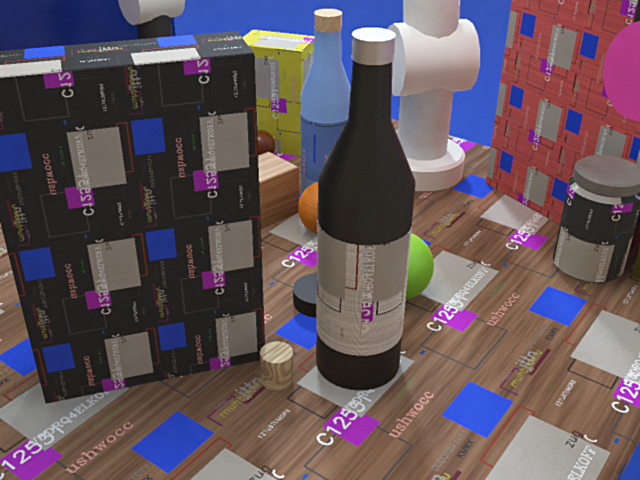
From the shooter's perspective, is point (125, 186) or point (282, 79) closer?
point (125, 186)

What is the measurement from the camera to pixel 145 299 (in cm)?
61.8

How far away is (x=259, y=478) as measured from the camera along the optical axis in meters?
0.579

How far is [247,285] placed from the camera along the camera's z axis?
2.109ft

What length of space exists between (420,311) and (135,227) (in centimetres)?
30.8

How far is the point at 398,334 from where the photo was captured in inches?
25.56

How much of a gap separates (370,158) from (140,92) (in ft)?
0.556

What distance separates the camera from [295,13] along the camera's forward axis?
4911 millimetres

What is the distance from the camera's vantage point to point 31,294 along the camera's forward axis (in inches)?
22.98

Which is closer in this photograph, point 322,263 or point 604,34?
point 322,263

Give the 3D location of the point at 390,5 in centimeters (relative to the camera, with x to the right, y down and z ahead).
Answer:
(47.2, -157.1, 509.4)

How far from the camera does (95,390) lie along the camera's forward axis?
2.134 feet

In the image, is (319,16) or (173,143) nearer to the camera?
(173,143)

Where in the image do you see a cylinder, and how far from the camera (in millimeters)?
(276, 365), 643 millimeters

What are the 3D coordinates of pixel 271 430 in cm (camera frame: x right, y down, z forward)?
(-4.0, 15.5, 62.0)

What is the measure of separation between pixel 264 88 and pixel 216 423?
1.705 ft

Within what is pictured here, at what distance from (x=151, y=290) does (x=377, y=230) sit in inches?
7.51

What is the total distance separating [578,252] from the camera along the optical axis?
30.81 inches
